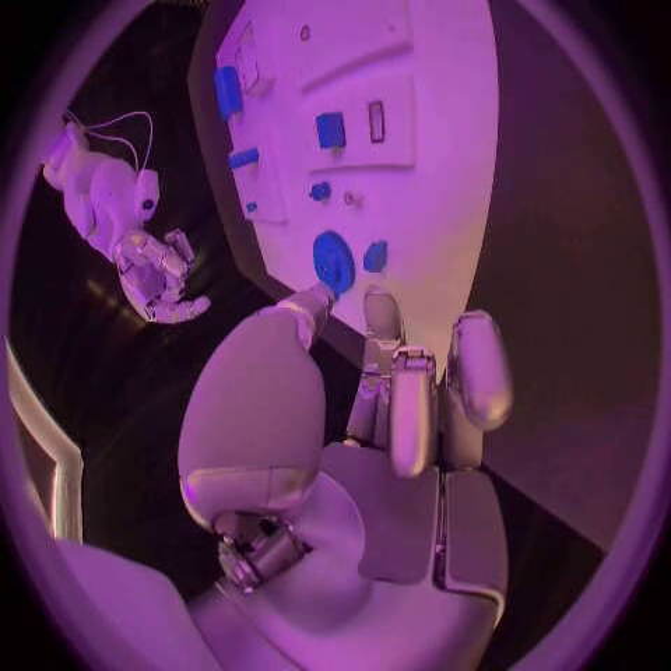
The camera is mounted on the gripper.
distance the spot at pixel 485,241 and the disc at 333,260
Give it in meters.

0.146 m

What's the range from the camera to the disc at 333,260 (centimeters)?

19.9 cm

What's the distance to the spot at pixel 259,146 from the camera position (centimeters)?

19.9 cm

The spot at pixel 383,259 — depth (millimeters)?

170 mm

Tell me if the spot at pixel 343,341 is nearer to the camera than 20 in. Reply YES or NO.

YES

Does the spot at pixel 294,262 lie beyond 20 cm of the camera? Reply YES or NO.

YES

